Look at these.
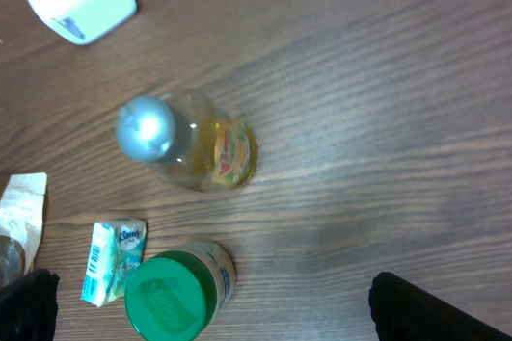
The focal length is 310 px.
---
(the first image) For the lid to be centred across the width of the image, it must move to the right.
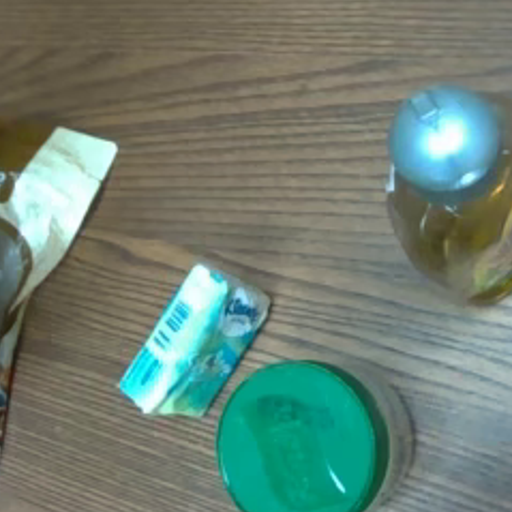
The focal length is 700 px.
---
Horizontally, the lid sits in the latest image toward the right.
